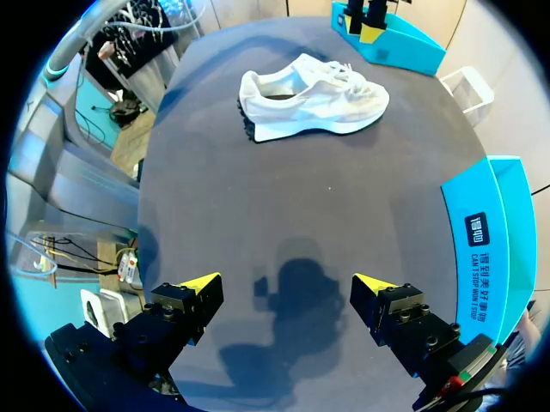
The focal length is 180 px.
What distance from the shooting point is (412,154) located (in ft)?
0.947

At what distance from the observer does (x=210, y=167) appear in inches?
12.18

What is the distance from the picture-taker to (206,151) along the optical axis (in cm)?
31.9

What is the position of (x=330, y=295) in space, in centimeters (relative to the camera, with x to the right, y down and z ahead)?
(6.6, 12.8, 24.8)

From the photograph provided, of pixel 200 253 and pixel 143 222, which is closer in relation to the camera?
pixel 200 253

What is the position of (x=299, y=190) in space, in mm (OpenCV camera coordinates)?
(20, -32, 287)

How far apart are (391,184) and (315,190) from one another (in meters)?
0.139

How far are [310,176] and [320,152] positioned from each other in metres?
0.051

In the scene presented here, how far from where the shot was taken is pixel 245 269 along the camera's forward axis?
0.871ft

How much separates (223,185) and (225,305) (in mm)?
204

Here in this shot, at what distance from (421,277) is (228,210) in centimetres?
35.8

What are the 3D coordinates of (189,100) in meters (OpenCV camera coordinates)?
(-0.261, -0.295, 0.365)

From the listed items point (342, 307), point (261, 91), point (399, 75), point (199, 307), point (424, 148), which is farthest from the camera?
point (399, 75)

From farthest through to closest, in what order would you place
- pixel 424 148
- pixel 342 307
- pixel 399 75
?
1. pixel 399 75
2. pixel 424 148
3. pixel 342 307

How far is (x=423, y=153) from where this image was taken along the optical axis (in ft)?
0.945

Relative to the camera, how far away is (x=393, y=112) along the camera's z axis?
314 mm

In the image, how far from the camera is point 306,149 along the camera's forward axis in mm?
303

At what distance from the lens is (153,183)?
31.5 cm

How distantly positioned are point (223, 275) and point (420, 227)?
34.7 cm

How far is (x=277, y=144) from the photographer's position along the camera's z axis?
30.9 cm

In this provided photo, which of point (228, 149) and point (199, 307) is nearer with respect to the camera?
point (199, 307)

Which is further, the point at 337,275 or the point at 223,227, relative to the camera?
the point at 223,227

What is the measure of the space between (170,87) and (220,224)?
20.79 inches
